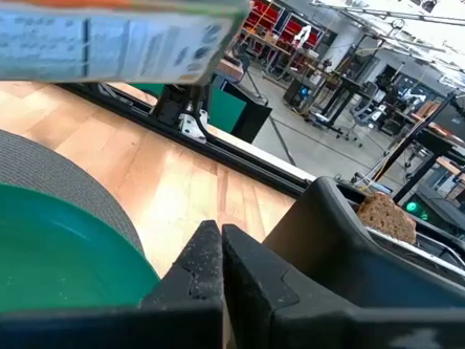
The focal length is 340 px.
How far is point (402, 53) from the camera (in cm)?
440.6
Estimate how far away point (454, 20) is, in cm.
407.5
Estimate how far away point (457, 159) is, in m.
3.24
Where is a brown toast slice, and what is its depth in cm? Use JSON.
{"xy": [384, 214], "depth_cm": 29.5}
